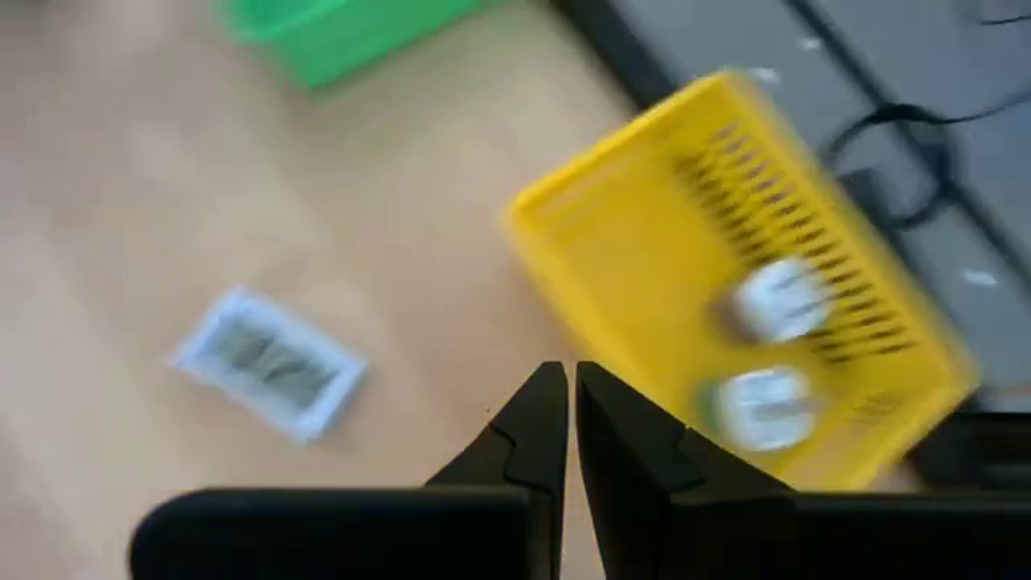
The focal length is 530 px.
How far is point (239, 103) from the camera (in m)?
0.233
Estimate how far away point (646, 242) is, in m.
0.242
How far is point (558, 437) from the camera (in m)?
0.073
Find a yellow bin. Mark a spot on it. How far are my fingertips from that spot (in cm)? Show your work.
Where the fingertips would meet: pixel (568, 384), depth ≈ 10.9 cm
Yellow bin: pixel (727, 276), depth ≈ 24.4 cm
Forward = object depth - fingertip depth = 24.4 - 10.9 = 13.5 cm
Right of the fingertips ≈ 8.7 cm
Down from the fingertips ≈ -2.7 cm
Distance = √(forward² + right² + down²) = √(13.5² + 8.7² + (-2.7)²) = 16.3 cm
